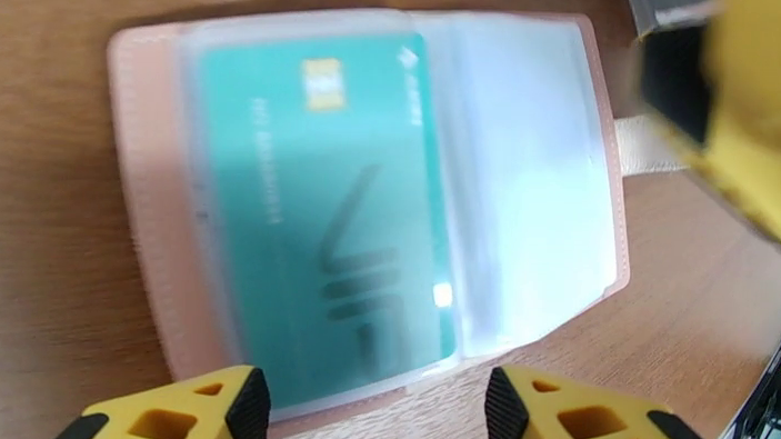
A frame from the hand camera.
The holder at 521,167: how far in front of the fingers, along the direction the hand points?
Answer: The forward offset of the holder at 521,167 from the gripper's fingertips along the tool axis is 5.8 centimetres.
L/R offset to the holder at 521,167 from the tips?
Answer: The sideways correction needed to align the end effector with the holder at 521,167 is 3.7 centimetres to the right.
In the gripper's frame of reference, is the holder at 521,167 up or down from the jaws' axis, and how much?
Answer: The up/down move of the end effector in its own frame that lines it up with the holder at 521,167 is 1.9 centimetres up.
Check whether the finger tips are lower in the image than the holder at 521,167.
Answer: Yes.
